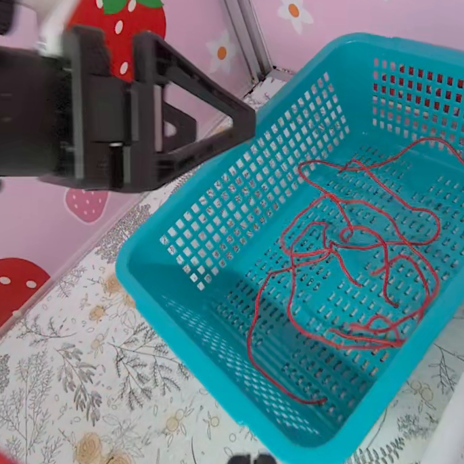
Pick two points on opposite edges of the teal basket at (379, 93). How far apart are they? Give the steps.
Physical span ≈ 35.8 cm
Edges: (208, 391), (456, 51)
Span in the image = √((456 − 208)² + (391 − 51)²) = 421 px
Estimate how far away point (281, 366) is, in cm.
41.1
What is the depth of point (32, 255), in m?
0.608
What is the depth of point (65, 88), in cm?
20.9
